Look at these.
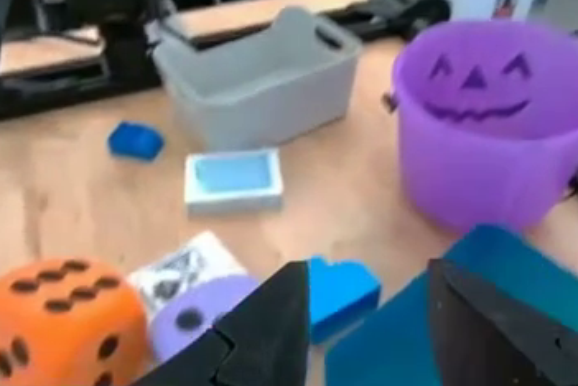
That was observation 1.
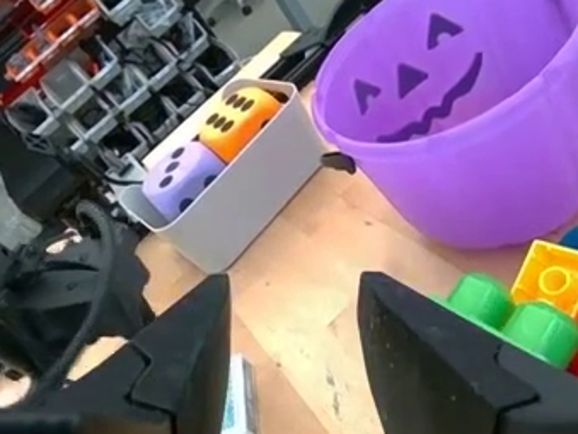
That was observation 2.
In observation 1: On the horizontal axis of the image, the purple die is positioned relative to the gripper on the left.
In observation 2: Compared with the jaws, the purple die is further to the left in the image.
